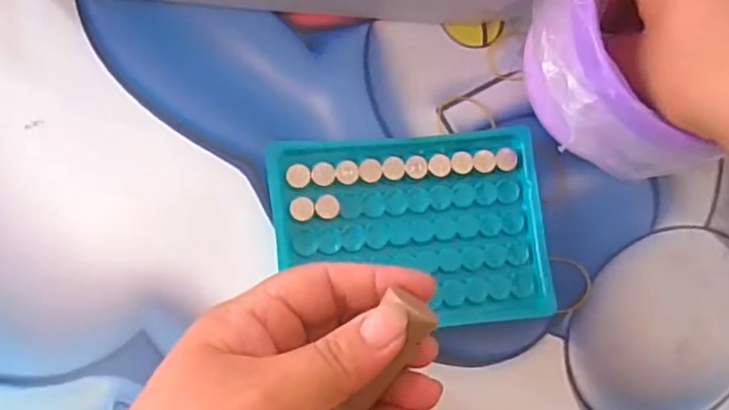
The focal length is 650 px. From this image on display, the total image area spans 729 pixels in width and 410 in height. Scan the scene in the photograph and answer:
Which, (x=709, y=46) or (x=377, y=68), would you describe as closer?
(x=709, y=46)

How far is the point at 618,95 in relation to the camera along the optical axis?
254 mm

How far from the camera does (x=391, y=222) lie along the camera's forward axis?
31.4cm

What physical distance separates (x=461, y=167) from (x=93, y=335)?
0.614ft

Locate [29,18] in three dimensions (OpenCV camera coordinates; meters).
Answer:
(-0.156, -0.087, 0.301)

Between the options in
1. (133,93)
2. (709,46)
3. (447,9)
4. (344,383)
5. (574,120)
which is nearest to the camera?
(344,383)

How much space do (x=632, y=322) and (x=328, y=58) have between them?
20.6cm

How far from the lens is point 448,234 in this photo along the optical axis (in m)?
0.32

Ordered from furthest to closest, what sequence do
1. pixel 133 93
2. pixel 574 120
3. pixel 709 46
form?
pixel 133 93, pixel 574 120, pixel 709 46

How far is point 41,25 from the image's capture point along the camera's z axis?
30.2 cm

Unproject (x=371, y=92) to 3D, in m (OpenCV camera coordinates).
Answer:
(0.003, -0.057, 0.327)

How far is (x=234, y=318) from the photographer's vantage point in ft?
0.73

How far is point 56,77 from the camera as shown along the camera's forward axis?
30.0 cm

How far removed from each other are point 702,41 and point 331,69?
167mm

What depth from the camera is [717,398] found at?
13.20 inches

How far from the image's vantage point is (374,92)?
328 mm

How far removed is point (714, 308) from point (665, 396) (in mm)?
55

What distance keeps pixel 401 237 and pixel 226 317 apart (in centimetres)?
11.4

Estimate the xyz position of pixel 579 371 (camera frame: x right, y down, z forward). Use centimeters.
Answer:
(10.8, 8.3, 32.4)

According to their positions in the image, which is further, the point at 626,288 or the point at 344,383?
the point at 626,288

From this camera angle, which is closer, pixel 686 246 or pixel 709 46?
pixel 709 46

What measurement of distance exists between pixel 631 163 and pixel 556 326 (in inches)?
3.63

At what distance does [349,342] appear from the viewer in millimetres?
218
